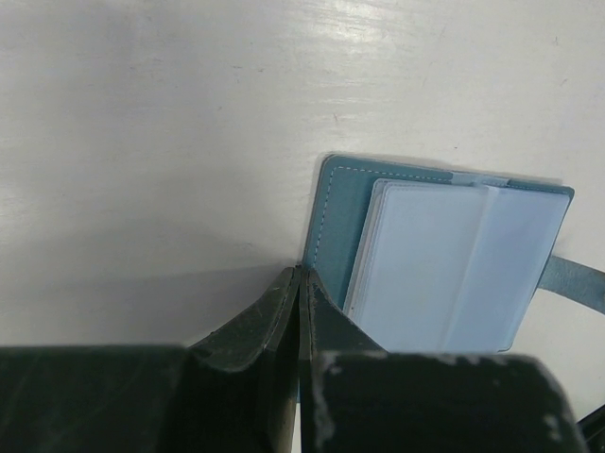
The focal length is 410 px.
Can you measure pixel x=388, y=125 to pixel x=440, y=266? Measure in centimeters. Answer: 7.5
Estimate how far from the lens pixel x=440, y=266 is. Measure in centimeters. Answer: 18.7
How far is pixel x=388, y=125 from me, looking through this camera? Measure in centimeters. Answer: 15.0
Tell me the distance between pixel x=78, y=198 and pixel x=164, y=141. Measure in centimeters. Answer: 2.7
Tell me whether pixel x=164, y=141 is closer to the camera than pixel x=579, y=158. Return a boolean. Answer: true
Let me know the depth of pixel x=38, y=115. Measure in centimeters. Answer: 9.9
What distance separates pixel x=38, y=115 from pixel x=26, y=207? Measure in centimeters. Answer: 2.3
